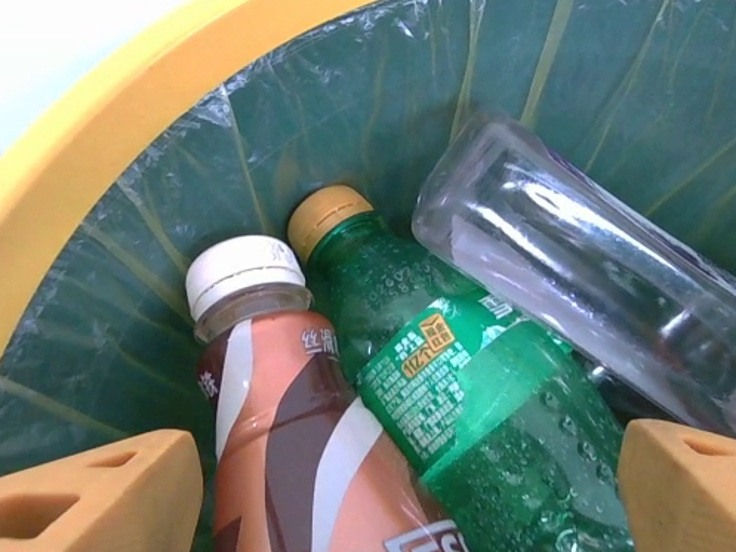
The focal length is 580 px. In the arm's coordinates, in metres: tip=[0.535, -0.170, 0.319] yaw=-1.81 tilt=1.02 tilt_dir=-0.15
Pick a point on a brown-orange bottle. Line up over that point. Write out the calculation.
Brown-orange bottle: pixel (288, 465)
Going straight down, the gripper lands at: (428, 486)
Gap right in the picture ≈ -0.029 m
Gap up in the picture ≈ 0.003 m
Picture right, in the arm's axes = (cos(yaw), sin(yaw)) = (cos(-1.81), sin(-1.81)) = (-0.237, -0.972)
Picture up, in the arm's axes = (-sin(yaw), cos(yaw)) = (0.972, -0.237)
Move = gap right × picture right + gap up × picture up = -0.029 × (-0.237, -0.972) + 0.003 × (0.972, -0.237) = (0.010, 0.027) m
New position = tip + move = (0.535, -0.170) + (0.010, 0.027) = (0.545, -0.143) m
Distance to move = √(0.010² + 0.027²) = 0.029 m
Lined up to begin with (within 0.02 m)? 0.029 ≥ 0.02, so no
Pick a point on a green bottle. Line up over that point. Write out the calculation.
Green bottle: pixel (487, 421)
Going straight down, the gripper lands at: (428, 486)
Gap right in the picture ≈ 0.014 m
Gap up in the picture ≈ 0.015 m
Picture right, in the arm's axes = (cos(yaw), sin(yaw)) = (cos(-1.81), sin(-1.81)) = (-0.237, -0.972)
Picture up, in the arm's axes = (-sin(yaw), cos(yaw)) = (0.972, -0.237)
Move = gap right × picture right + gap up × picture up = 0.014 × (-0.237, -0.972) + 0.015 × (0.972, -0.237) = (0.011, -0.017) m
New position = tip + move = (0.535, -0.170) + (0.011, -0.017) = (0.546, -0.187) m
Distance to move = √(0.011² + (-0.017)²) = 0.02025 m
Lined up to begin with (within 0.02 m)? 0.02025 ≥ 0.02, so no
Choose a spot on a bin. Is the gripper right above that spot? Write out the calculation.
Bin: pixel (110, 110)
Going straight down, the gripper lands at: (428, 486)
Gap right in the picture ≈ -0.070 m
Gap up in the picture ≈ 0.078 m
Picture right, in the arm's axes = (cos(yaw), sin(yaw)) = (cos(-1.81), sin(-1.81)) = (-0.237, -0.972)
Picture up, in the arm's axes = (-sin(yaw), cos(yaw)) = (0.972, -0.237)
Move = gap right × picture right + gap up × picture up = -0.070 × (-0.237, -0.972) + 0.078 × (0.972, -0.237) = (0.092, 0.050) m
New position = tip + move = (0.535, -0.170) + (0.092, 0.050) = (0.627, -0.120) m
Distance to move = √(0.092² + 0.050²) = 0.105 m
Lined up (within 0.02 m)? 0.105 ≥ 0.02, so no
